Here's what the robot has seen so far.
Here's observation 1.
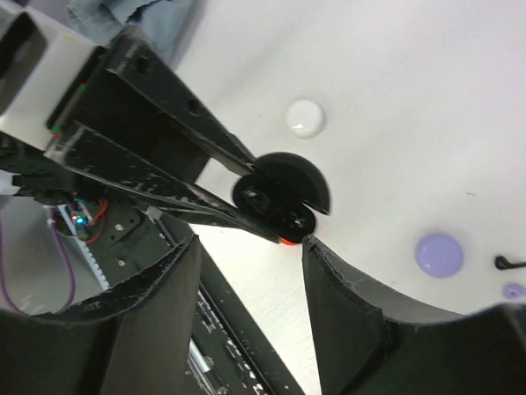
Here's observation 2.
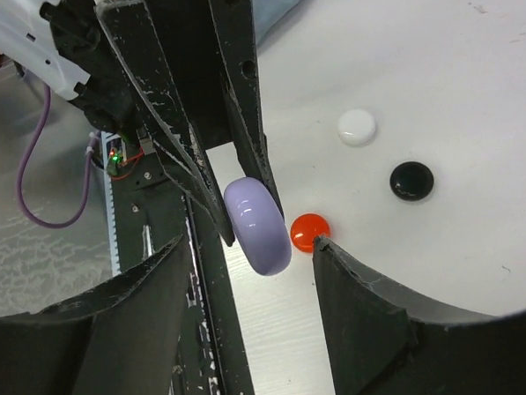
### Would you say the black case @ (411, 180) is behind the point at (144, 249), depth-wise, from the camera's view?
no

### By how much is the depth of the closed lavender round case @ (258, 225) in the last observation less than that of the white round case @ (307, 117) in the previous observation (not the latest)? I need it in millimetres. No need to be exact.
307mm

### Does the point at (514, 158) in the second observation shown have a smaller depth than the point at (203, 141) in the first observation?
no

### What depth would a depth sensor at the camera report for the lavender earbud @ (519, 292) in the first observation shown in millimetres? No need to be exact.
376mm

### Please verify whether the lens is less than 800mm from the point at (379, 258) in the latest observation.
yes

